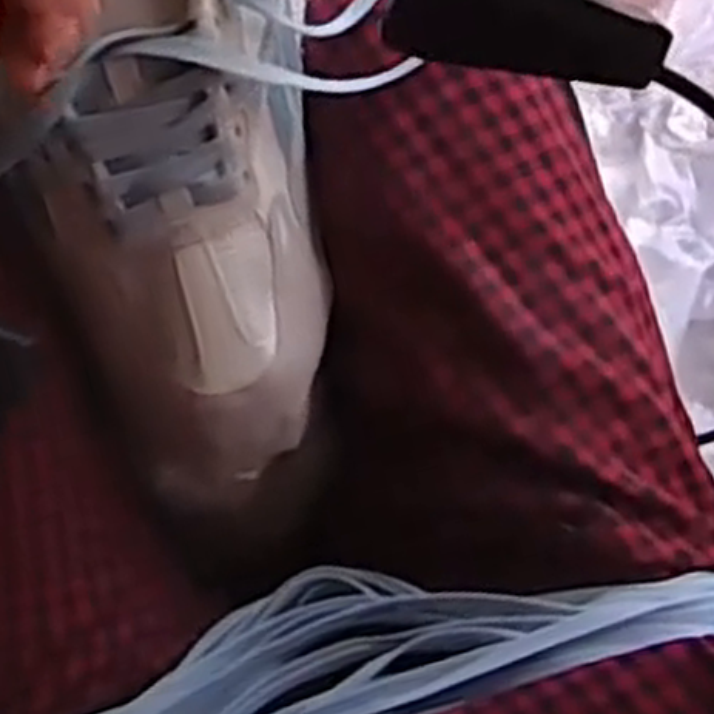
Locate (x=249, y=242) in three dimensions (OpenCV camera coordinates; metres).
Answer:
(-0.038, -0.040, 0.436)

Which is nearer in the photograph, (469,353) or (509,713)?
(509,713)

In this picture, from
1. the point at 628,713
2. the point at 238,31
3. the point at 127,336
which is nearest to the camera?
the point at 628,713

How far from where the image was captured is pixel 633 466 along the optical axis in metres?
0.442

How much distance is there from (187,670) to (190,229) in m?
0.157

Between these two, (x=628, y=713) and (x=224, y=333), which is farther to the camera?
(x=224, y=333)

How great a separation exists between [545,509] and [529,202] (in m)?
0.110

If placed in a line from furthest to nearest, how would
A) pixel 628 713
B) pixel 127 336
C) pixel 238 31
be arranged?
pixel 127 336, pixel 238 31, pixel 628 713

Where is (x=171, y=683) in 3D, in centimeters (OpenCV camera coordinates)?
(-6.6, 11.6, 42.7)

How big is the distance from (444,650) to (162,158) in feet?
0.643

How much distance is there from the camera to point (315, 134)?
1.532 ft

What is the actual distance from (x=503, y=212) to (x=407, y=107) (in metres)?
0.051

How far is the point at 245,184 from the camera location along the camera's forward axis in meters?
0.432

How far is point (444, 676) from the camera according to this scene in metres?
0.416

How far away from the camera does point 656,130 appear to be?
941 millimetres

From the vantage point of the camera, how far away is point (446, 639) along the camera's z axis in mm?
425

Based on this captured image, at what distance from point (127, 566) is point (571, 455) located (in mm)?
168

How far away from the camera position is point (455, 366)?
1.432ft

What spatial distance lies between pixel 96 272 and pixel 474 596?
0.181 metres

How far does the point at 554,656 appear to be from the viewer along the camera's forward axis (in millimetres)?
408

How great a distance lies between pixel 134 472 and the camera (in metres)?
0.483

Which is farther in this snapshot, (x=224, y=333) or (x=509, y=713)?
(x=224, y=333)

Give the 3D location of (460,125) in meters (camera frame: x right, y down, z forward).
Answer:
(0.037, -0.083, 0.444)
